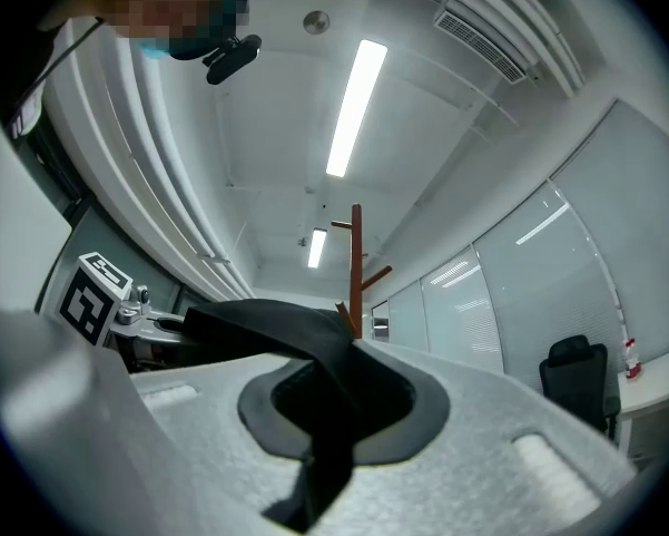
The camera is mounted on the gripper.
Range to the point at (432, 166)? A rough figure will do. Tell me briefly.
Close to 2.0 m.
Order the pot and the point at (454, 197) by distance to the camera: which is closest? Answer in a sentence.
I can't tell, because I don't see any pot.
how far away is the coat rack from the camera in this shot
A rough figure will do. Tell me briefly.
About 0.5 m from the camera.
